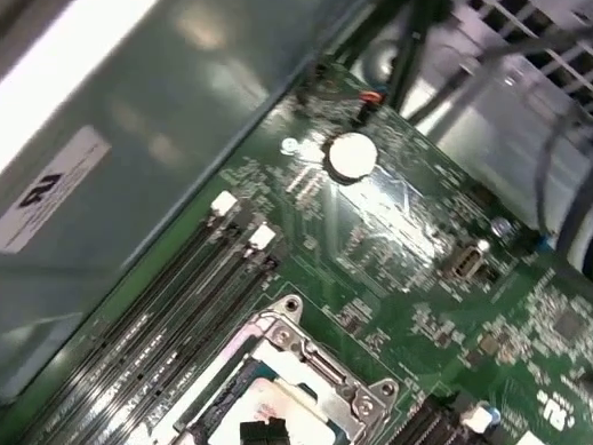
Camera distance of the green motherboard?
20.0 centimeters from the camera.
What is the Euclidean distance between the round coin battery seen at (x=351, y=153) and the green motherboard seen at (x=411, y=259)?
Somewhere around 5.3 centimeters.
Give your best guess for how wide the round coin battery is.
Roughly 2.3 centimeters.
